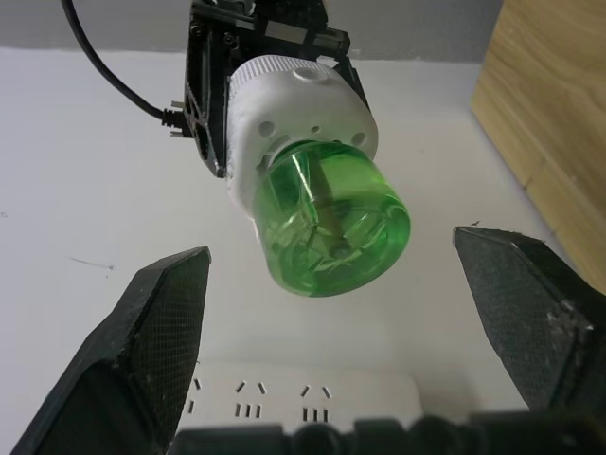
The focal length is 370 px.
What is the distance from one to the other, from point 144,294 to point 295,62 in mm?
97

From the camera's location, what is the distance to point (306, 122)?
124 mm

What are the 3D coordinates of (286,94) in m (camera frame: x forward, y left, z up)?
(0.119, 0.005, 0.043)

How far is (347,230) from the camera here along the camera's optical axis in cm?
10.9

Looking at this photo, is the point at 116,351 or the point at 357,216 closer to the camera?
the point at 116,351

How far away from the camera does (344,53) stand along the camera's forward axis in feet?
0.578

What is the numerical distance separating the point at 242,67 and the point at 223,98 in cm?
1.5

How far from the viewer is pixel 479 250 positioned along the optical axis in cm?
9.2

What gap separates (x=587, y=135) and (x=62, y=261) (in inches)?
15.58

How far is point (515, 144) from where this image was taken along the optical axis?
346 millimetres

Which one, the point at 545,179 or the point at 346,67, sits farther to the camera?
the point at 545,179

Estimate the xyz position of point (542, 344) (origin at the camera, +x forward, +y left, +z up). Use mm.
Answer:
(67, -44, -21)

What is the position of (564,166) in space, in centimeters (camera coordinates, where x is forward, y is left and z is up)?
(28.8, -20.7, 4.8)

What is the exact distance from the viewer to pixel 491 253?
8.5cm

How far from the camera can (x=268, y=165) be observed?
127 mm

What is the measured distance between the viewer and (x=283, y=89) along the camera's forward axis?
0.394ft

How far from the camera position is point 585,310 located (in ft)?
0.198

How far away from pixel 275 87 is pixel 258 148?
0.066 feet

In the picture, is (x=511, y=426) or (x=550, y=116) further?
(x=550, y=116)

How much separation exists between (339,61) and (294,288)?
116 millimetres

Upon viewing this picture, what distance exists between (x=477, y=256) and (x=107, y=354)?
0.084 meters

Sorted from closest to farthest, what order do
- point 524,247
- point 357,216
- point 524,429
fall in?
1. point 524,429
2. point 524,247
3. point 357,216

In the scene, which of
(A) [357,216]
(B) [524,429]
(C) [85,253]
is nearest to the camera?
(B) [524,429]
